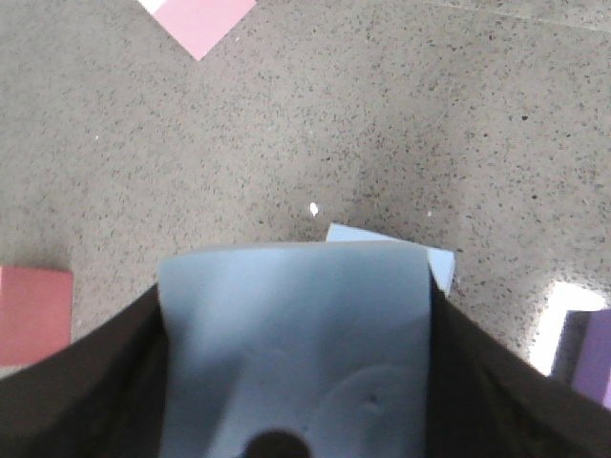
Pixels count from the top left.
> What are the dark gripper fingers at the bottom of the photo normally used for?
They are used for gripping and holding objects.
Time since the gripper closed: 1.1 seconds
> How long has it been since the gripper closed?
It has been 1.1 seconds since the gripper closed.
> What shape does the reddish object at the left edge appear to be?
The visible part looks roughly rectangular.
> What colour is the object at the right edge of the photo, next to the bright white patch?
Purple
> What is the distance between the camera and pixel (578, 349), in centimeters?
24
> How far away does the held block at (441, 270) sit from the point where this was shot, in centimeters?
21
